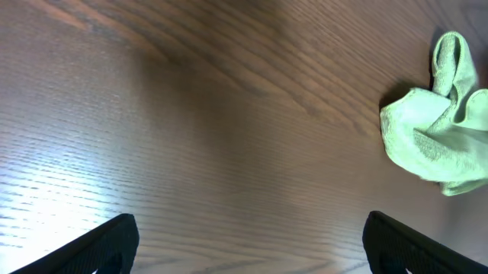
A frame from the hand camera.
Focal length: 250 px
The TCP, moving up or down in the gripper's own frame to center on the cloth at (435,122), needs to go 3 inches down.
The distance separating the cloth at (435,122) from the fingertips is 16 inches.
